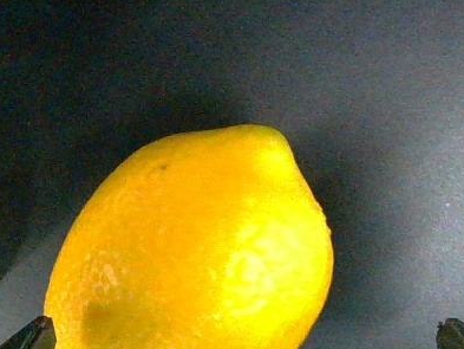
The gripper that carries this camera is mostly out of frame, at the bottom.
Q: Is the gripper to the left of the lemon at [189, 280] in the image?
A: no
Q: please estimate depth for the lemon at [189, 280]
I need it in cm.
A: 9.4
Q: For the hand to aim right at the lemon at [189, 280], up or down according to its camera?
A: up
